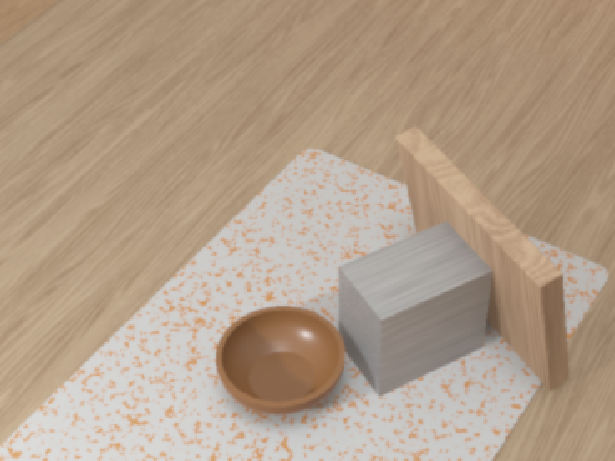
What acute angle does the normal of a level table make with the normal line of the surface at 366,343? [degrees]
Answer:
90°
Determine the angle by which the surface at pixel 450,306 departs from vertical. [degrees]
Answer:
0°
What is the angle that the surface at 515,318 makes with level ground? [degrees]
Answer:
78°
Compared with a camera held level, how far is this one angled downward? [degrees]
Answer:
44°
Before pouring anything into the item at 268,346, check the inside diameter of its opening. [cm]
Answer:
9 cm
